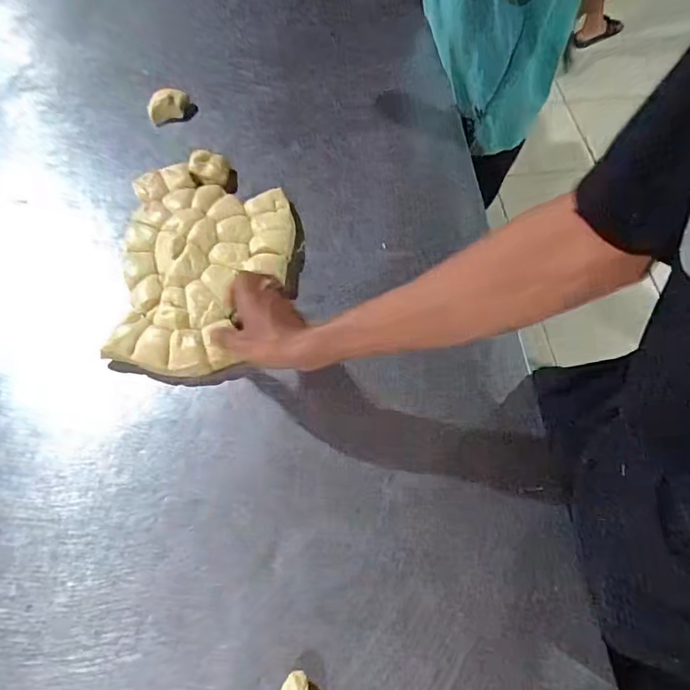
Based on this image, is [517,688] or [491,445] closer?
[517,688]

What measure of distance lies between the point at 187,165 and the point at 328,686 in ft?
2.102

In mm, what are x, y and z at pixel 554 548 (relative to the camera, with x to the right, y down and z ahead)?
(202, 196, 501)

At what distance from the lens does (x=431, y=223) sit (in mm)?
719

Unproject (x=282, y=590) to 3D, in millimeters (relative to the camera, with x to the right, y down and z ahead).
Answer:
(-59, 233, 493)

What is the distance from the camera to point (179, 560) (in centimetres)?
50.6

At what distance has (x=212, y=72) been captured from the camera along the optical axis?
0.828 m

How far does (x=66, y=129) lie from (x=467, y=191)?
622 millimetres

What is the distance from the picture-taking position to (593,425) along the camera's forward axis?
452 mm

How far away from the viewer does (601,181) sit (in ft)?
1.046

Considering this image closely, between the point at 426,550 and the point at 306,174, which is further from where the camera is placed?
the point at 306,174

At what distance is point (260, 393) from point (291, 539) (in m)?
0.159

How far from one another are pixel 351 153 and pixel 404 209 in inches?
5.04

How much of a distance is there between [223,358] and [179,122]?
0.425m

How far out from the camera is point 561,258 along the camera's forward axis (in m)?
0.380

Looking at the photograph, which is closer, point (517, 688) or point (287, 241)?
point (517, 688)

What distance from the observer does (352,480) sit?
0.540 metres

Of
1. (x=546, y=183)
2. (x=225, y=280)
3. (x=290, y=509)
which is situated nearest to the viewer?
(x=290, y=509)

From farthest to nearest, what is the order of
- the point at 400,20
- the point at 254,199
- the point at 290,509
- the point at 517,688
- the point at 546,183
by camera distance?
the point at 546,183 → the point at 400,20 → the point at 254,199 → the point at 290,509 → the point at 517,688

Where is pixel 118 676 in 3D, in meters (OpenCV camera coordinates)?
(-0.199, 0.291, 0.456)

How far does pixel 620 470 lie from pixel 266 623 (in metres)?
0.337

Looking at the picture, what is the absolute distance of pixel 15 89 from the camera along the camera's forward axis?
828 mm

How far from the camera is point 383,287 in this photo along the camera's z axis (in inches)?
25.64
